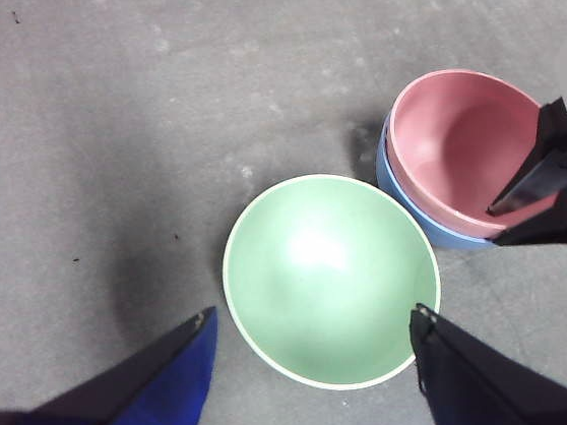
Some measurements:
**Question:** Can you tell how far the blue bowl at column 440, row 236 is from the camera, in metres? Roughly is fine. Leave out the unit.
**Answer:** 0.36

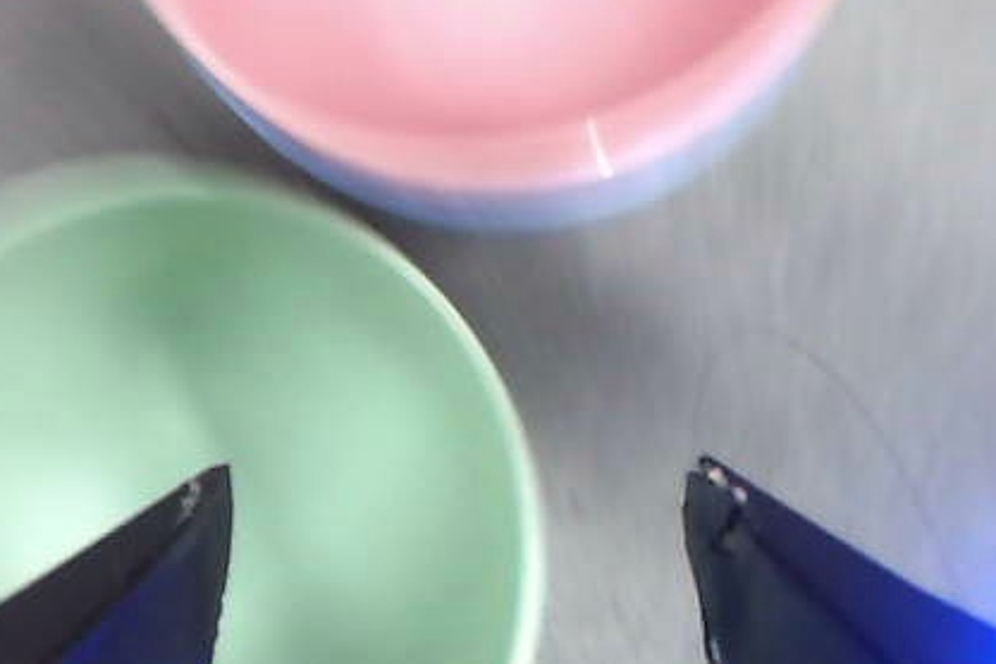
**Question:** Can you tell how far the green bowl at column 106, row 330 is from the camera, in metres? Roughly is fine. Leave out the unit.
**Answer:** 0.26

